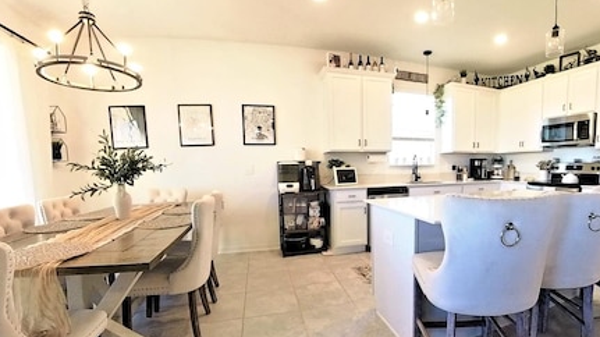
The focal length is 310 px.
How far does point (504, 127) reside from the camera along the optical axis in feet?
14.8

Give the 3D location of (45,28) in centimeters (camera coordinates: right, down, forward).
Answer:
(-269, -149, 392)

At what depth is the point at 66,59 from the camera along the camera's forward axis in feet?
6.91

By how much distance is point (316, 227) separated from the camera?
4009 millimetres

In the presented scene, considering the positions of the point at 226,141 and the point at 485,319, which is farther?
the point at 226,141

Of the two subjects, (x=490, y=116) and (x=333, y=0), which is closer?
(x=333, y=0)

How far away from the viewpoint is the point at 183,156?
4.25 metres

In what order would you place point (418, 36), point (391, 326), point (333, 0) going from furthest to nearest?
point (418, 36)
point (333, 0)
point (391, 326)

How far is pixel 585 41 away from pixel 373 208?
151 inches

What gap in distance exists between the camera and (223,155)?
168 inches

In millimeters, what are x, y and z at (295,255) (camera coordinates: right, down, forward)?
(-8, 1139, 3933)

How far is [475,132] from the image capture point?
4574mm

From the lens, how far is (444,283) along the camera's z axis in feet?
3.86

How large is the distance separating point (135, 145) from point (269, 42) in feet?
6.99

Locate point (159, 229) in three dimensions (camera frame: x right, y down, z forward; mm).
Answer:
(-870, 402, 2109)

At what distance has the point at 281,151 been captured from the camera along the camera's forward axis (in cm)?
434

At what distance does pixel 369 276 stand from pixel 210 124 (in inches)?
109

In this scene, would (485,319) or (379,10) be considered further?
(379,10)

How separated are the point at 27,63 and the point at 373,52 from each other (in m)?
3.80

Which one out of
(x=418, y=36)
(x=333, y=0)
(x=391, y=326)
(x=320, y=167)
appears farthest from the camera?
(x=320, y=167)

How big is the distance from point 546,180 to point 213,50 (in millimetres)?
4840

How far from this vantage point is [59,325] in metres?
1.42

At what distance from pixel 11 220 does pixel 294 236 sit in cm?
253
